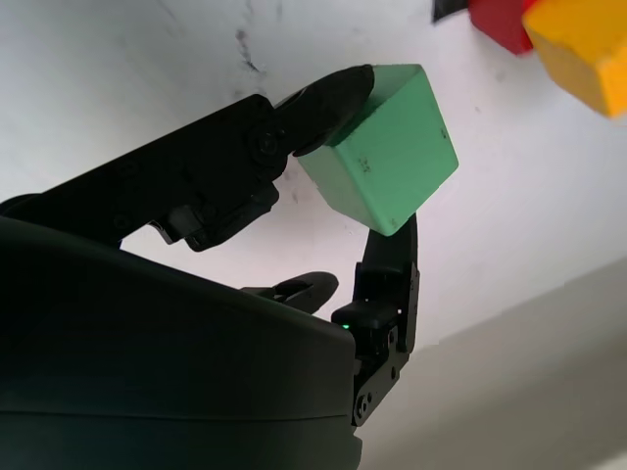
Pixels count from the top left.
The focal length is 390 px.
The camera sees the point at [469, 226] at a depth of 399 mm.
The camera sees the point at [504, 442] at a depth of 735 mm.
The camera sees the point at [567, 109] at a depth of 308 mm.
